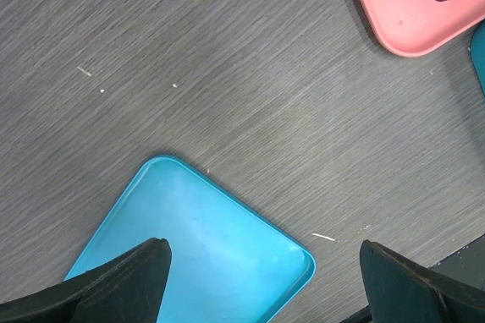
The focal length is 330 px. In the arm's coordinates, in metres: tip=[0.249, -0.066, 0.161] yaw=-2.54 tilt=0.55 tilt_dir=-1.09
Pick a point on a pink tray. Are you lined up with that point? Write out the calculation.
Pink tray: pixel (410, 27)
Where the gripper would land: (253, 170)
Offset right in the image ≈ 0.124 m
Offset up in the image ≈ 0.113 m
Image right, in the arm's axes = (cos(yaw), sin(yaw)) = (cos(-2.54), sin(-2.54)) = (-0.824, -0.566)
Image up, in the arm's axes = (-sin(yaw), cos(yaw)) = (0.566, -0.824)
Move = offset right × image right + offset up × image up = 0.124 × (-0.824, -0.566) + 0.113 × (0.566, -0.824) = (-0.038, -0.163) m
New position = tip + move = (0.249, -0.066) + (-0.038, -0.163) = (0.211, -0.229) m
Distance to move = √((-0.038)² + (-0.163)²) = 0.167 m
Lined up (within 0.02 m)? 0.167 ≥ 0.02, so no
